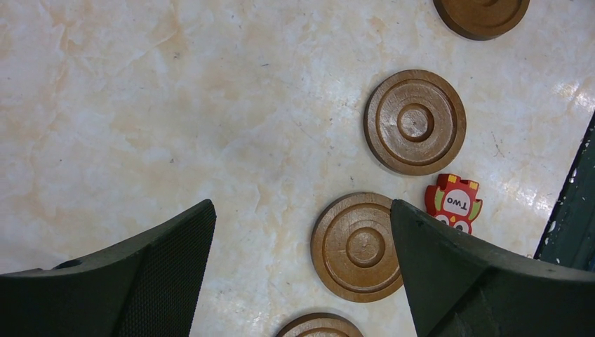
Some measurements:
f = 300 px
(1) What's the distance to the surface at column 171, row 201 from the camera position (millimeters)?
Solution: 286
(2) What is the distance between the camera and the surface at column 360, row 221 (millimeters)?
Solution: 302
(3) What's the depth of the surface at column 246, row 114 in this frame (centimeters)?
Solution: 29.7
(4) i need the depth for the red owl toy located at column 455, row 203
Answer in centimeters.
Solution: 30.7
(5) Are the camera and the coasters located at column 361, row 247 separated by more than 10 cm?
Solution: Yes.
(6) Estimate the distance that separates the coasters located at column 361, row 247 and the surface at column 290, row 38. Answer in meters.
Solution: 0.222
